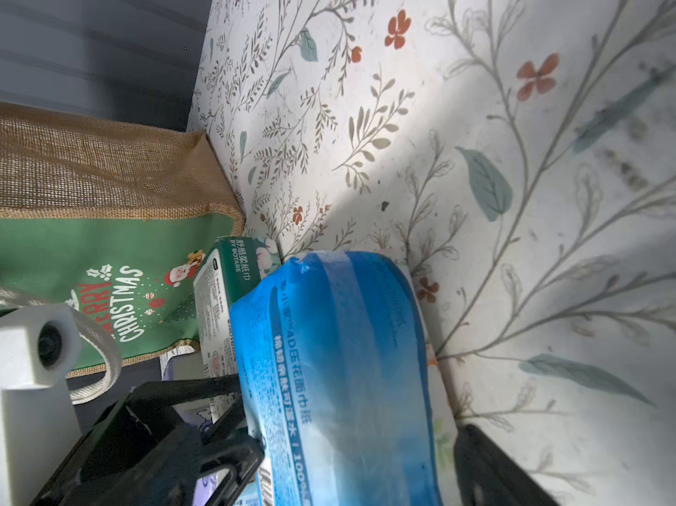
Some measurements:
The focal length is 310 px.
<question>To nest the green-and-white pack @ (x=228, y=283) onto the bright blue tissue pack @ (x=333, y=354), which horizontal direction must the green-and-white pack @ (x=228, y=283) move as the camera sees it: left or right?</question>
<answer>right</answer>
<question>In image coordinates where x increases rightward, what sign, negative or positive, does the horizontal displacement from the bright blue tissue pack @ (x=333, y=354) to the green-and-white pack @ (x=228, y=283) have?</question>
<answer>negative</answer>
